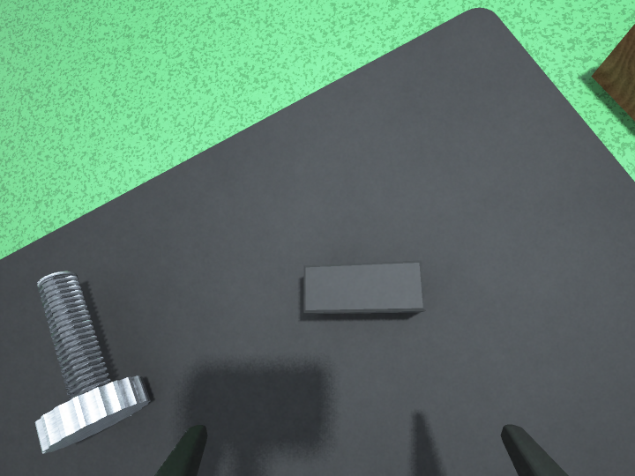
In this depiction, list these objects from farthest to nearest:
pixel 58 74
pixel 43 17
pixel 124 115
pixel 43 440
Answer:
pixel 43 17
pixel 58 74
pixel 124 115
pixel 43 440

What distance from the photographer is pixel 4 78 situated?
0.954 ft

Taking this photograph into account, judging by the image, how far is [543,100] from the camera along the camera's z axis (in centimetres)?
19.4

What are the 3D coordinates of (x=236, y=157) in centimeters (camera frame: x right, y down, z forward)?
(-5.3, -5.3, 22.5)

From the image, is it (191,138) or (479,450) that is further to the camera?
(191,138)

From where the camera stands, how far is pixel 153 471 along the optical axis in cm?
18.9

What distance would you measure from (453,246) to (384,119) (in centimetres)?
8.7

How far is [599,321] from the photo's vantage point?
0.538 ft

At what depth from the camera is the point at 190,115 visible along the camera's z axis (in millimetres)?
243

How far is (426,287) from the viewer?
0.183m

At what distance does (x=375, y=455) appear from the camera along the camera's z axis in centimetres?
16.9

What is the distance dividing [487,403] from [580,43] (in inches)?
8.18

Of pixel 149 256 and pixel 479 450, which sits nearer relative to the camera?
pixel 479 450

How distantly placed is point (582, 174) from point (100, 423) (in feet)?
0.910

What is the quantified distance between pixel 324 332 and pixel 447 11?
0.216 meters

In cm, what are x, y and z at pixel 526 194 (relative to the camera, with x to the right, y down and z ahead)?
(11.2, -2.3, 18.4)

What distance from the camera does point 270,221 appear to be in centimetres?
21.0
